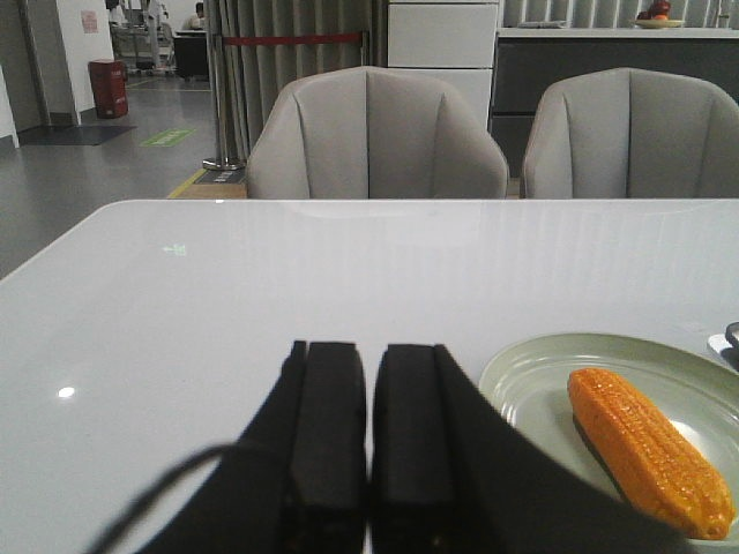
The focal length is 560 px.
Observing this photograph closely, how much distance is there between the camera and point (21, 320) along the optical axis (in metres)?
0.532

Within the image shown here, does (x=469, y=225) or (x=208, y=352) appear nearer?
(x=208, y=352)

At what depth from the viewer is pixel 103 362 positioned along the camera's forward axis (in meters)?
0.468

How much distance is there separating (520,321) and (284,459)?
475mm

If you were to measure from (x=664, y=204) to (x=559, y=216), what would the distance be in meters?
0.177

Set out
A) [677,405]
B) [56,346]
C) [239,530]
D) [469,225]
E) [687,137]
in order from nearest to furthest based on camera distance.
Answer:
[239,530], [677,405], [56,346], [469,225], [687,137]

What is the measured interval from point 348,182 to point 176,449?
80.6 cm

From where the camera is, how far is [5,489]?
34.2 centimetres

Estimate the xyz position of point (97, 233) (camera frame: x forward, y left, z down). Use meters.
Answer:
(0.722, 0.346, -0.022)

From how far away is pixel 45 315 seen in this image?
541 millimetres

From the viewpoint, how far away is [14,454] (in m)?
0.371

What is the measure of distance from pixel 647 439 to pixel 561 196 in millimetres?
855

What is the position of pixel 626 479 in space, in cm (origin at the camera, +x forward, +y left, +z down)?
(31.0, -13.9, 12.4)

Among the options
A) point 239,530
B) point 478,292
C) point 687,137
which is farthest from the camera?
point 687,137

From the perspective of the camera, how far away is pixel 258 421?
86 mm

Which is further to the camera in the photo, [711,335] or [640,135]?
[640,135]

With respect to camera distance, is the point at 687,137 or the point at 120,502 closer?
the point at 120,502

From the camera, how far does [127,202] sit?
0.837m

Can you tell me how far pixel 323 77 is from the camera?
1.128m

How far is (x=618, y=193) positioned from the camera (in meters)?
1.157

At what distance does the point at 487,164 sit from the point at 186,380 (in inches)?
29.50

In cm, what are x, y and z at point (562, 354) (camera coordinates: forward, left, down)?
(43.9, -14.9, 8.0)

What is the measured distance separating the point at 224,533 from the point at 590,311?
532 mm
